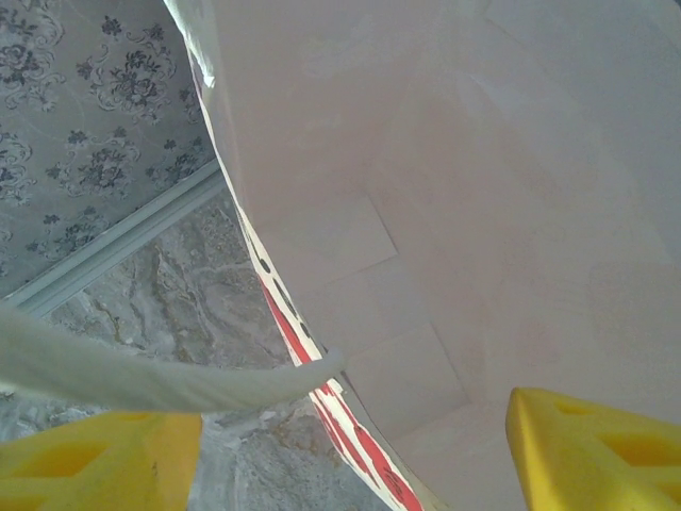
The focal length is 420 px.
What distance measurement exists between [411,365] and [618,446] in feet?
0.94

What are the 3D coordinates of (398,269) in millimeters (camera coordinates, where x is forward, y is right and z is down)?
(374, 47, 12)

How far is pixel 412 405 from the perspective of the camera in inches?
13.33

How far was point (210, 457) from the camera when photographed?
12.24 inches

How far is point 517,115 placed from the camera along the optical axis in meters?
0.21

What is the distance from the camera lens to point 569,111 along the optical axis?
0.619 ft

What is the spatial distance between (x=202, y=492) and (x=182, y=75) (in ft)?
1.04

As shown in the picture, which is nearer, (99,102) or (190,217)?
(99,102)

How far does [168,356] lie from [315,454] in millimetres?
139

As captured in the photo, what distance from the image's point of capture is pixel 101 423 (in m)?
0.07

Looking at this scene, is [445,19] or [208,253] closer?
[445,19]

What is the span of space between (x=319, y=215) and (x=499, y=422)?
0.751 ft

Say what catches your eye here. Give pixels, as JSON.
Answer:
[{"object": "white cord handle", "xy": [160, 378]}]

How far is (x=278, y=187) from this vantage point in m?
0.31

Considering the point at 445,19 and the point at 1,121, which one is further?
the point at 1,121

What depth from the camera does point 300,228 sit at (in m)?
0.37

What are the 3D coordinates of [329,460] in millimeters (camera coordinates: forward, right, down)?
(319, -13, 157)

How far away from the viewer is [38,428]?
0.30 m
